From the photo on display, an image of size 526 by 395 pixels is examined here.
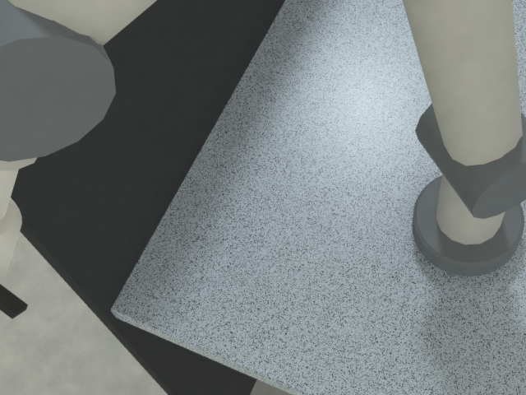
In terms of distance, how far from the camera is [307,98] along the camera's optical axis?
1.07 m

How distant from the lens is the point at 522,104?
102.6cm

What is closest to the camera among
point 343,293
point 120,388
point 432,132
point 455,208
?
point 432,132

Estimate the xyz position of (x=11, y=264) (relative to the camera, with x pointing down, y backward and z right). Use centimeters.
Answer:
(17.2, -200.1, -64.9)

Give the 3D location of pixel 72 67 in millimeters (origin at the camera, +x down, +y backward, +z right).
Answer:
(-72, -429, -105)

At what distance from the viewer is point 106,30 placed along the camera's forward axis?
43.1 cm

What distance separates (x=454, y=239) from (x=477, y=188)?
0.579 ft

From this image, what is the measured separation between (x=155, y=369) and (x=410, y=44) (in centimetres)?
60.4

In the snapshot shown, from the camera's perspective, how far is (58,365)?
1.85 meters

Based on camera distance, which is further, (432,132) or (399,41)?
(399,41)

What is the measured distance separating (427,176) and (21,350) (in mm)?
1260

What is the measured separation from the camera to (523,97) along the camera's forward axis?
103.1cm

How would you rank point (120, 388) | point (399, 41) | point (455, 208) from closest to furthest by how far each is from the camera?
point (455, 208) → point (399, 41) → point (120, 388)

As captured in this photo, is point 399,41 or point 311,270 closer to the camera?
point 311,270

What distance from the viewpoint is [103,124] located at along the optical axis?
80.2 centimetres

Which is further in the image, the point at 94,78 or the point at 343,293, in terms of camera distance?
the point at 343,293

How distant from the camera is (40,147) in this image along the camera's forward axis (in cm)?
47.0

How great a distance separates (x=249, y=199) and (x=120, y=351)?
0.97 m

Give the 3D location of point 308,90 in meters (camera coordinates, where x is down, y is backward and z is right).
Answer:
(-0.148, -1.078, 0.063)

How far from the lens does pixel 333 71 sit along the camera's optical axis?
1.09 m

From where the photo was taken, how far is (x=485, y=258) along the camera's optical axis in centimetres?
89.3

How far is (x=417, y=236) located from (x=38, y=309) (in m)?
1.27

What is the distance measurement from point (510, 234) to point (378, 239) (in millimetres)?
156
